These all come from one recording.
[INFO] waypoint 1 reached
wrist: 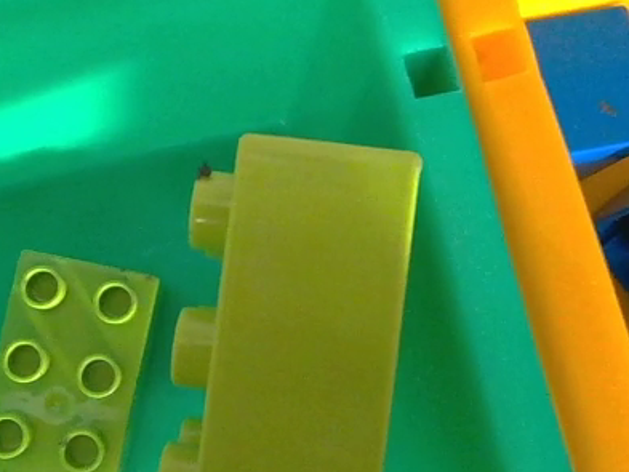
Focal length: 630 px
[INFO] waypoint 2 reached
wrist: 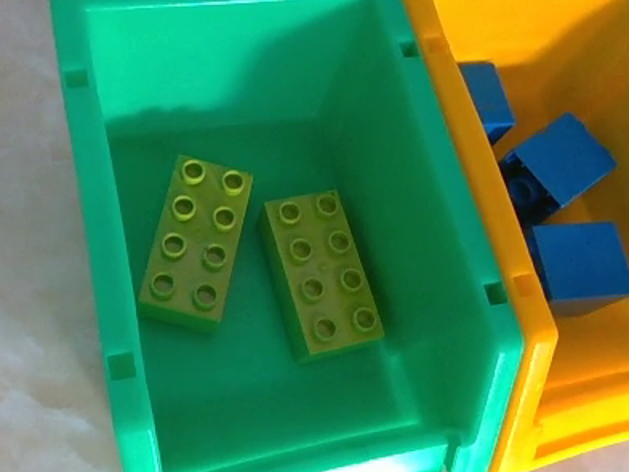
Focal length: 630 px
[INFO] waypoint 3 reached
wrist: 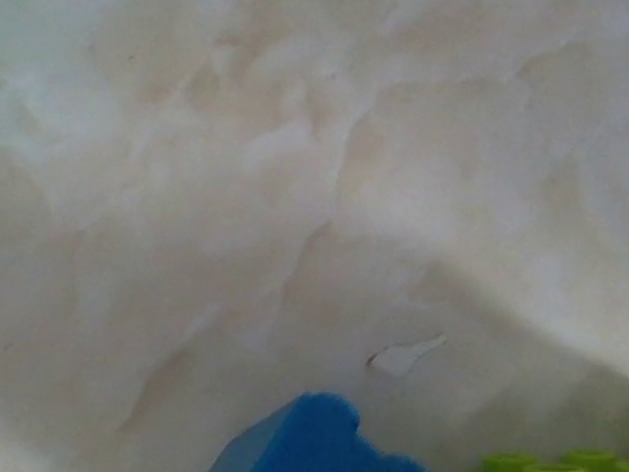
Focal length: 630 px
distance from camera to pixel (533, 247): 0.136 meters
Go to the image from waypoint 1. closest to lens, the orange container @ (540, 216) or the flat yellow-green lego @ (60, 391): the orange container
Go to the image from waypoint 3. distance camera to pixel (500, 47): 0.142 meters
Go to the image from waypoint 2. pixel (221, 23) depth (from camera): 0.221 meters
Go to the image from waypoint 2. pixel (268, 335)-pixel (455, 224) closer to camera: pixel (455, 224)
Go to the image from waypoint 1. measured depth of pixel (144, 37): 0.107 meters
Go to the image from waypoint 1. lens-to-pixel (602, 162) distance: 0.160 meters
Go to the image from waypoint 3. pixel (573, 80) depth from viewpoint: 0.144 meters
